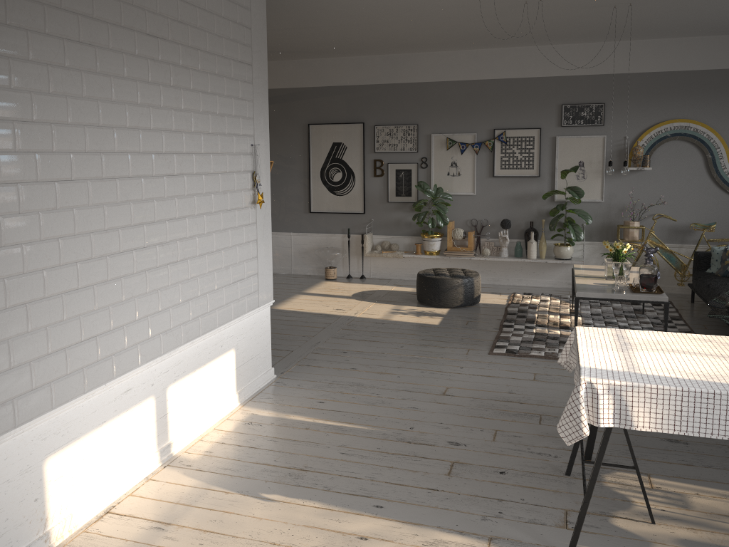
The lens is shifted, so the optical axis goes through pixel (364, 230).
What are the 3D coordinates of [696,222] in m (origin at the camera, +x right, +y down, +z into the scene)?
(3.92, -0.09, 7.44)

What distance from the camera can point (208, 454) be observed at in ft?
11.6

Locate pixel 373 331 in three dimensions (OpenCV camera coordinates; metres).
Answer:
(0.08, 0.96, 6.01)

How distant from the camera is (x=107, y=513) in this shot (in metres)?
2.95

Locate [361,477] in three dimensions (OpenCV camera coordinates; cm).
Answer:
(-2, 128, 326)

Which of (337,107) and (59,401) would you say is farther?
(337,107)

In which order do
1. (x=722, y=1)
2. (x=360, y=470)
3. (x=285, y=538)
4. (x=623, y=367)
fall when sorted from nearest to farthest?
1. (x=623, y=367)
2. (x=285, y=538)
3. (x=360, y=470)
4. (x=722, y=1)

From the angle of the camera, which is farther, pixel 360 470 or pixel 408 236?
pixel 408 236

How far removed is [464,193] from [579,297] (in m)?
3.11

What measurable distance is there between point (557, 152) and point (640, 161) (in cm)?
95

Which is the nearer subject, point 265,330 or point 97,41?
point 97,41

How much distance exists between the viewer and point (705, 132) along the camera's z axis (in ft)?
23.8

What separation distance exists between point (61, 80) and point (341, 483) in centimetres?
231

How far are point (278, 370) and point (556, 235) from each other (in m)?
4.24

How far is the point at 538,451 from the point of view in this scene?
3.54 meters

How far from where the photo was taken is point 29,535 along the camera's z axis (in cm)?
259

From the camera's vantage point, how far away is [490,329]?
6049 millimetres

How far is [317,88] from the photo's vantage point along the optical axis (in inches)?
340

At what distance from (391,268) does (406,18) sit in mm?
3576

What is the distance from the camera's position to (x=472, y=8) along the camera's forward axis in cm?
579

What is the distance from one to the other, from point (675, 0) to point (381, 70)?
3786 millimetres

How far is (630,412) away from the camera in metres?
2.41

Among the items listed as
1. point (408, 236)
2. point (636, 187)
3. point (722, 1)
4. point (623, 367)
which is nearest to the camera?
point (623, 367)
